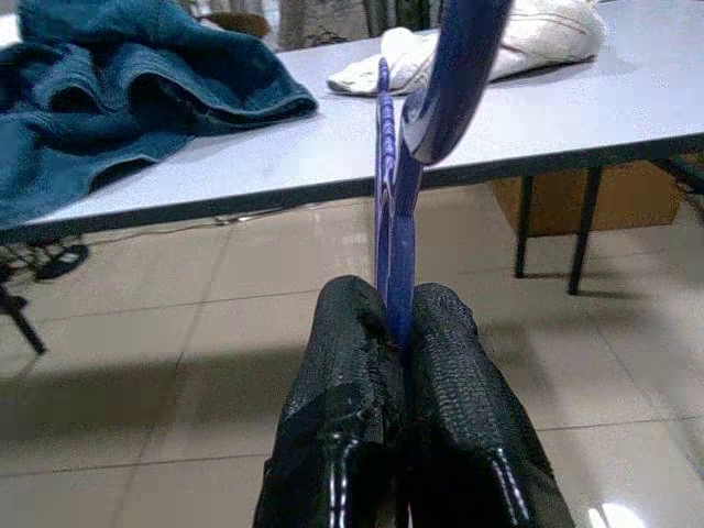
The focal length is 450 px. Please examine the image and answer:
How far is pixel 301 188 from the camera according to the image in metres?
0.334

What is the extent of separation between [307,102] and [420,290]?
1.413 feet

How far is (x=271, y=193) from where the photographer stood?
336 millimetres

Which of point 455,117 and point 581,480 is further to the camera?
point 581,480

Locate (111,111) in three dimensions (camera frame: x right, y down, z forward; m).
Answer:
(-0.237, -0.143, 0.430)

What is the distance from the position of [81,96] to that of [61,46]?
0.057 m

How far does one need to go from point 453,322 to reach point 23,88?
53.6cm

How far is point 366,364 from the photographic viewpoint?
6.3cm

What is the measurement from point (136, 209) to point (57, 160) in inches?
5.02

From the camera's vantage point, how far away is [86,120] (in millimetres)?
414

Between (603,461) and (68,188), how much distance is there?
3.172 feet

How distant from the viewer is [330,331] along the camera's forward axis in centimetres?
7.0

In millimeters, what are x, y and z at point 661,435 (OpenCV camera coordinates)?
(603, 346, 865)

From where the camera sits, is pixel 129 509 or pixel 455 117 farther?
pixel 129 509

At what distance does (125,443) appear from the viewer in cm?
99.9

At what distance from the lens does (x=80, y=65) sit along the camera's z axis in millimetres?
402

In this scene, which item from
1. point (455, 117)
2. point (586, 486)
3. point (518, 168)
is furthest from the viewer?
point (586, 486)

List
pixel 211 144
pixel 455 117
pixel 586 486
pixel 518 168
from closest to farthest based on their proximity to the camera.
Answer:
pixel 455 117
pixel 518 168
pixel 211 144
pixel 586 486

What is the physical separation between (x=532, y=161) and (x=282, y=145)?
0.221 metres

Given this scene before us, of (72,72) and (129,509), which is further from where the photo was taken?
(129,509)

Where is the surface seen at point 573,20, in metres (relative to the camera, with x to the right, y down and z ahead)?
(0.230, -0.249, 0.462)

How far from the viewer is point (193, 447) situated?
3.175 feet

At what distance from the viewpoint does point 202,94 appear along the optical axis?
1.414 ft
